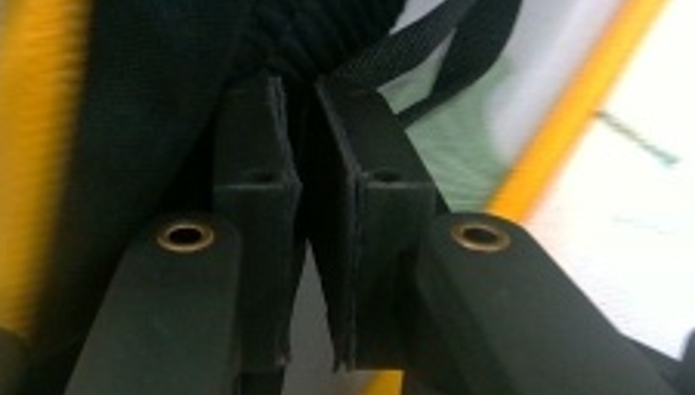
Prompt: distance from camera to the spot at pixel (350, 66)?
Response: Looks like 4.2 in.

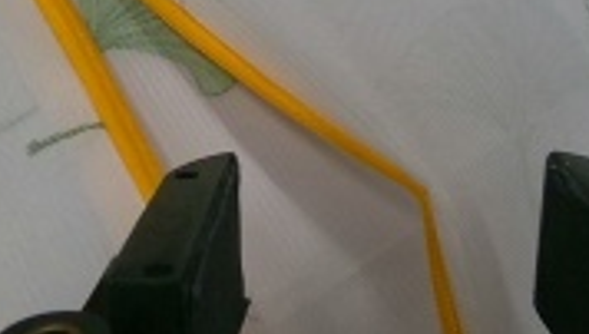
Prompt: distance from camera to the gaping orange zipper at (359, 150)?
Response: Looks like 5.5 in.

